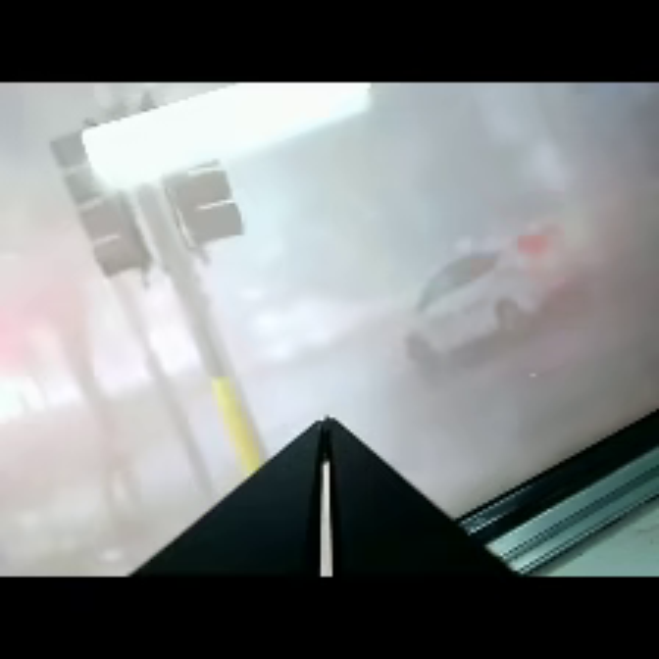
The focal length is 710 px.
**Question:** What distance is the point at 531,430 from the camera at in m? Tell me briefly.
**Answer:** 0.582 m or so.

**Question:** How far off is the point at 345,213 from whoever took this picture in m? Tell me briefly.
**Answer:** About 0.553 m.

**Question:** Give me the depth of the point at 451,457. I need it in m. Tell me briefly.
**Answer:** About 0.562 m from the camera.

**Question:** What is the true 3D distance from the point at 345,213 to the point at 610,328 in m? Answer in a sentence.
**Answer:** The distance is about 0.253 m.

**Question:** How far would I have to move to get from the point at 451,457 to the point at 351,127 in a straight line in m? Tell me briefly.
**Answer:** Around 0.273 m.

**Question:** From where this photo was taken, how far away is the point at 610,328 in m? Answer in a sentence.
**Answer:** I'd estimate 0.608 m.

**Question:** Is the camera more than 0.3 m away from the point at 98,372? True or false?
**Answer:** True.

